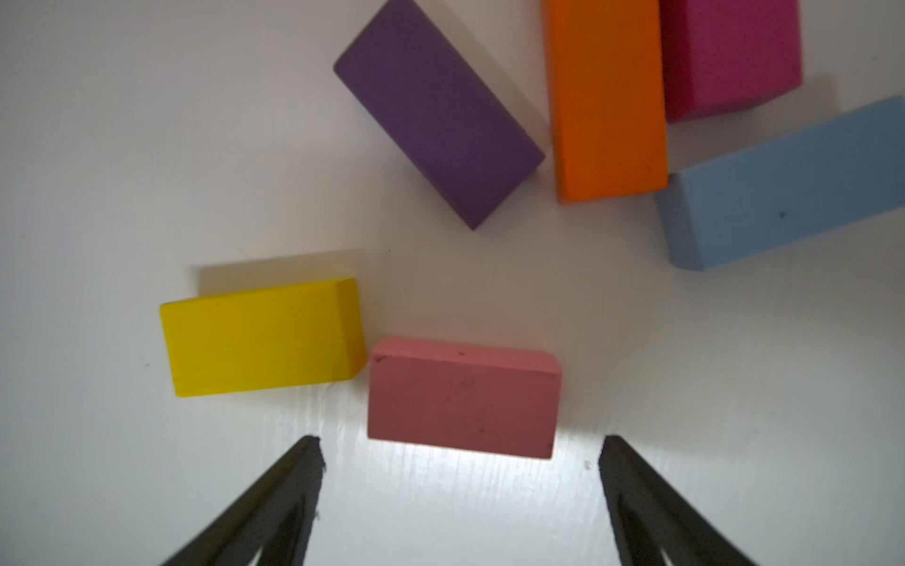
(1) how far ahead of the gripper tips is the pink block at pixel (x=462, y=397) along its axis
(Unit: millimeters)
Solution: 12 millimeters.
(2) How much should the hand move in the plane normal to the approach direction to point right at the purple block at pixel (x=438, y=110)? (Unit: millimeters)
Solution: Left 6 millimeters, up 88 millimeters.
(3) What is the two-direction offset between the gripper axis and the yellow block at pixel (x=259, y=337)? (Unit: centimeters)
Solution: Left 6.3 centimeters, up 2.8 centimeters.
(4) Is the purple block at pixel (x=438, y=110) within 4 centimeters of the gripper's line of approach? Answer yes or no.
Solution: No.
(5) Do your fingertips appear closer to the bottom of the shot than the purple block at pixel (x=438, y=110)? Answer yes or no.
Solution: Yes.
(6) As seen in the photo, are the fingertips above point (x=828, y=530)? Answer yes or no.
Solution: Yes.
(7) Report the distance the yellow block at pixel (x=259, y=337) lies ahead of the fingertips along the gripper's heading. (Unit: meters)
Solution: 0.019 meters.
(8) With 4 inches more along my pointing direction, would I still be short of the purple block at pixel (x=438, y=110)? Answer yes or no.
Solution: No.
